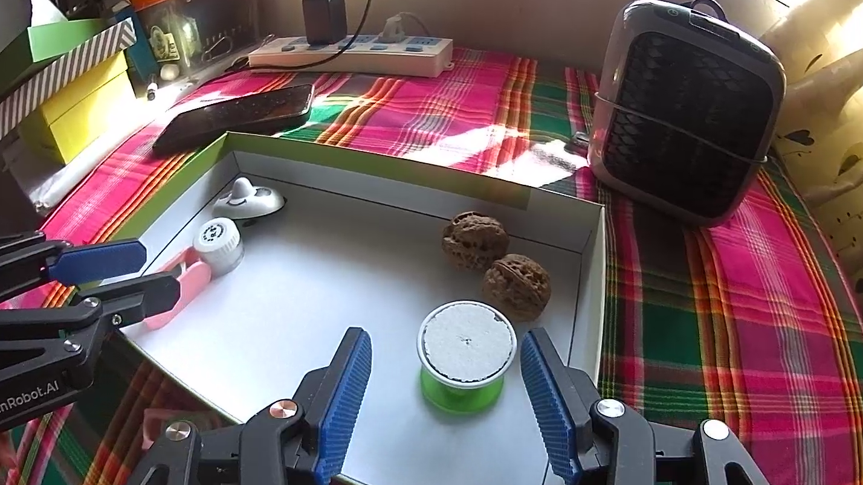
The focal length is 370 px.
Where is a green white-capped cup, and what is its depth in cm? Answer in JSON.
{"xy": [467, 340], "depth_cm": 12.2}
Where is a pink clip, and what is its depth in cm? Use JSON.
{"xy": [191, 272], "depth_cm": 15.6}
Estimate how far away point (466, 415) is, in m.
0.133
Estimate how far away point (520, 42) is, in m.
0.436
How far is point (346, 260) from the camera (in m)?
0.185
